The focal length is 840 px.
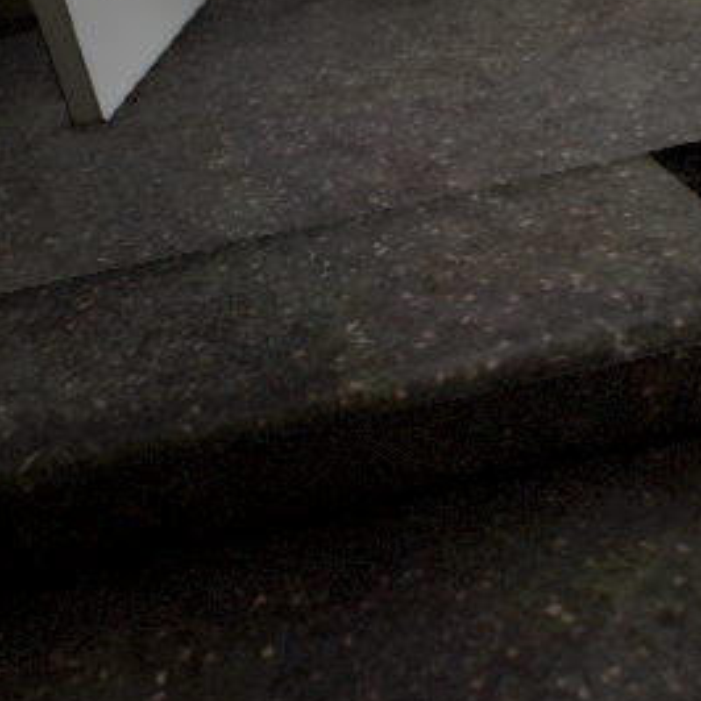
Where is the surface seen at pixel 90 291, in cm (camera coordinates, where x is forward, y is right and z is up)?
(99, -31, 7)

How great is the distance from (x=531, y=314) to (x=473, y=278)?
0.29 ft

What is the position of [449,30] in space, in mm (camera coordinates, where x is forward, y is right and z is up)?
(1555, 184, 605)

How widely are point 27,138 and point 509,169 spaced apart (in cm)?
87

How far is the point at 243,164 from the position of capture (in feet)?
3.97

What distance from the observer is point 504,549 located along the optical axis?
2.72 ft

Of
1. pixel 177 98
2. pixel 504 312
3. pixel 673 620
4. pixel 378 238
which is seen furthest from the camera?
pixel 177 98

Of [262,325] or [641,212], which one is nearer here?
[262,325]

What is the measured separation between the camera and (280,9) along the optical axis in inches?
73.4

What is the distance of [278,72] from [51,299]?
0.73 m

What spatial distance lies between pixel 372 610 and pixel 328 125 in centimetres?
76

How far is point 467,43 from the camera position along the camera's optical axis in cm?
148

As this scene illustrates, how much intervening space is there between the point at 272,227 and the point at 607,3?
2.93ft

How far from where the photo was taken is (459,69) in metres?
1.38

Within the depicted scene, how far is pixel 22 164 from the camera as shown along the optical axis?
135 centimetres

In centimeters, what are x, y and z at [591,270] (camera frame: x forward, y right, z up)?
(87, 24, 9)

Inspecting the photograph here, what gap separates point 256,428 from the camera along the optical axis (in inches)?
30.5

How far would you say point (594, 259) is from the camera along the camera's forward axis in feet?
2.90

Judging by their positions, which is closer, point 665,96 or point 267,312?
point 267,312

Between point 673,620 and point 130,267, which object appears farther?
point 130,267

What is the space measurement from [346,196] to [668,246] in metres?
0.40

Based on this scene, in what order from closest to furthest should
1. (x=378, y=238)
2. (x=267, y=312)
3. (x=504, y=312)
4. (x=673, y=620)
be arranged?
(x=673, y=620)
(x=504, y=312)
(x=267, y=312)
(x=378, y=238)

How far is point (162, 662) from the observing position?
2.57 ft
